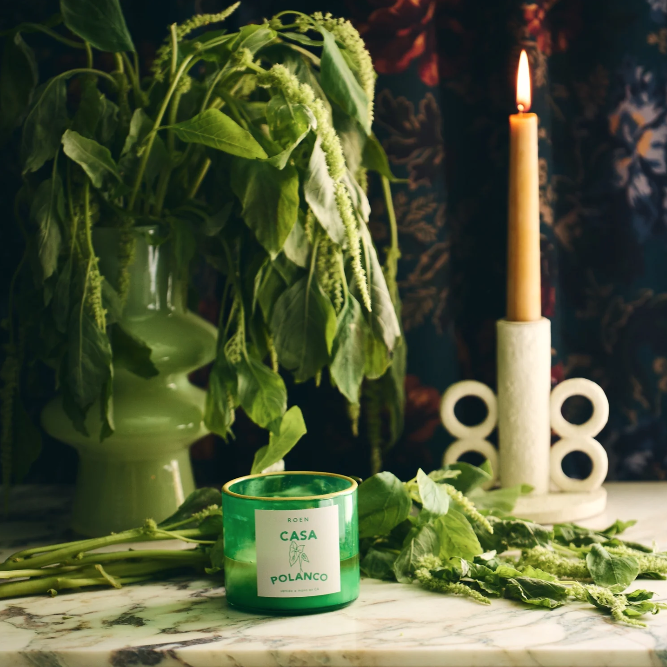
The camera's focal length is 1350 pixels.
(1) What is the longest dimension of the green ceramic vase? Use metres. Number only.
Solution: 0.206
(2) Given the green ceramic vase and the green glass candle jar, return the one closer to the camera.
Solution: green glass candle jar
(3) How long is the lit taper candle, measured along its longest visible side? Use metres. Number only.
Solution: 0.198
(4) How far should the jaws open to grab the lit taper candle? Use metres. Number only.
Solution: 0.022
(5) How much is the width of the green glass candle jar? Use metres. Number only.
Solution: 0.085
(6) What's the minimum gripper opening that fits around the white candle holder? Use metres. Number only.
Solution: 0.130
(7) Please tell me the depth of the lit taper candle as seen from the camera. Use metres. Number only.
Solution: 0.989
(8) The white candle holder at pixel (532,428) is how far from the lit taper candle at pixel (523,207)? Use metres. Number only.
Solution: 0.163
